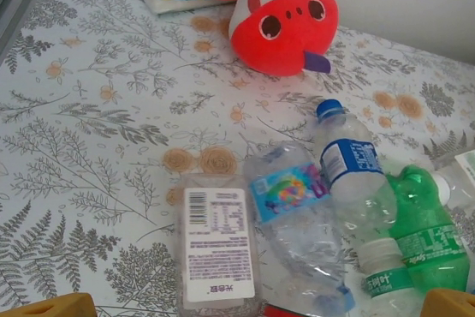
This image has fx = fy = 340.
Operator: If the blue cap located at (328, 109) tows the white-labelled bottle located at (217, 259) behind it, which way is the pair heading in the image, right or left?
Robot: Right.
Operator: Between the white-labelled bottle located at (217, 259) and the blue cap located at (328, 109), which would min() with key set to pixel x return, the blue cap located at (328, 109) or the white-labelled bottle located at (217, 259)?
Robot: The white-labelled bottle.
